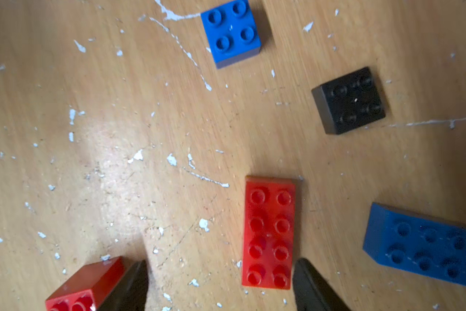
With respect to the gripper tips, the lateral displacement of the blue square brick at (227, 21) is 0.7 cm to the right.
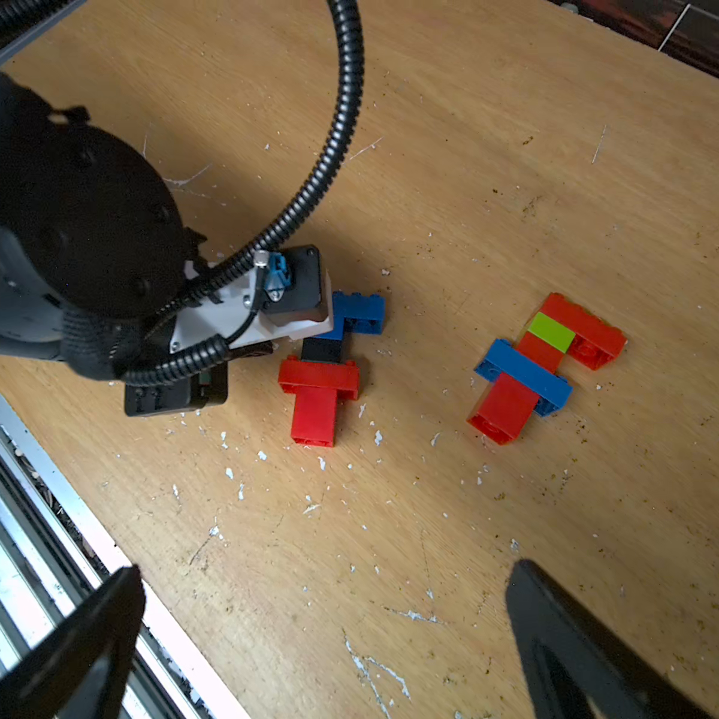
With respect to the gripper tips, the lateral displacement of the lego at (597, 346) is 21.3 cm to the right.
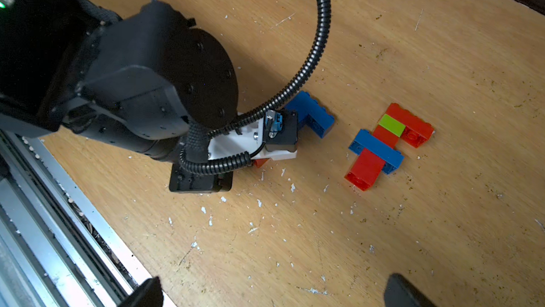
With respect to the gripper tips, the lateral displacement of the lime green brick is 16.1 cm to the right.
